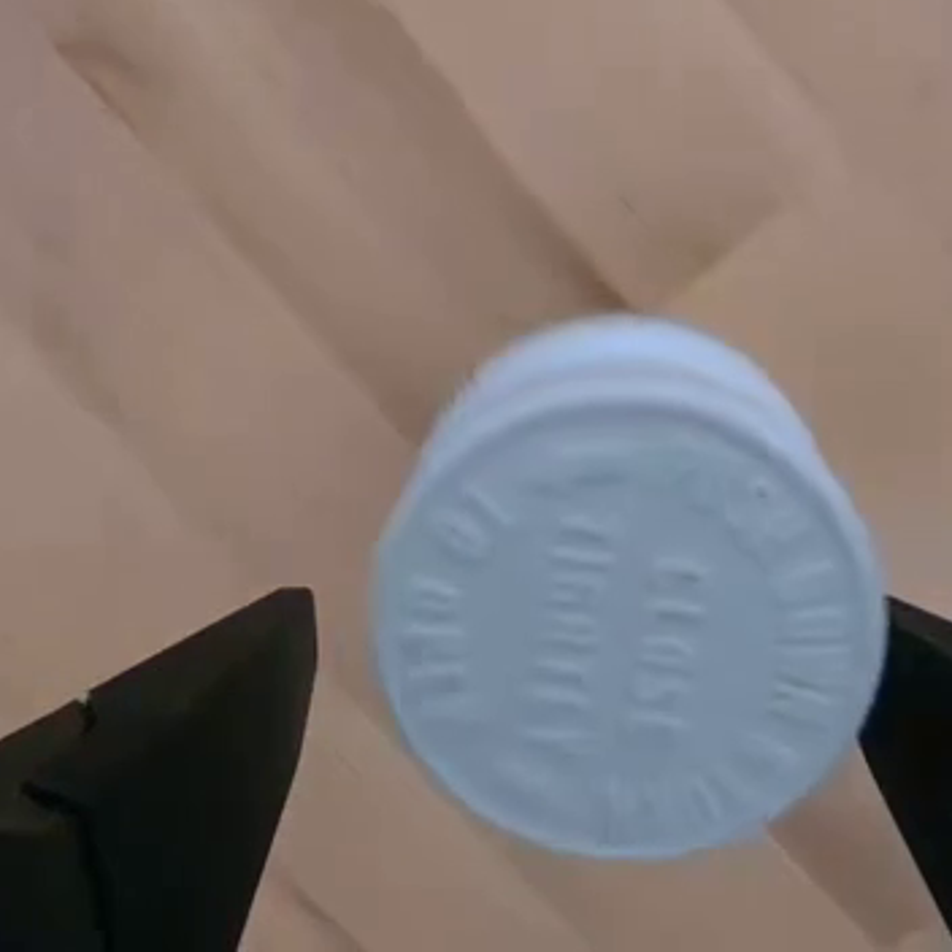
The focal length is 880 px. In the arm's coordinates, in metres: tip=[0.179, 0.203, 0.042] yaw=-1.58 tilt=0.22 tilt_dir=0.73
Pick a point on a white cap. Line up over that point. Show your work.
White cap: pixel (631, 609)
Going straight down, the gripper lands at: (586, 620)
Offset right in the image ≈ 0.005 m
Offset up in the image ≈ 0.012 m
Image right, in the arm's axes = (cos(yaw), sin(yaw)) = (cos(-1.58), sin(-1.58)) = (-0.009, -1.000)
Image up, in the arm's axes = (-sin(yaw), cos(yaw)) = (1.000, -0.009)
Move = offset right × image right + offset up × image up = 0.005 × (-0.009, -1.000) + 0.012 × (1.000, -0.009) = (0.012, -0.005) m
New position = tip + move = (0.179, 0.203) + (0.012, -0.005) = (0.191, 0.198) m
Distance to move = √(0.012² + (-0.005)²) = 0.013 m
Lined up before the move (within 0.02 m)? 0.013 < 0.02, so yes
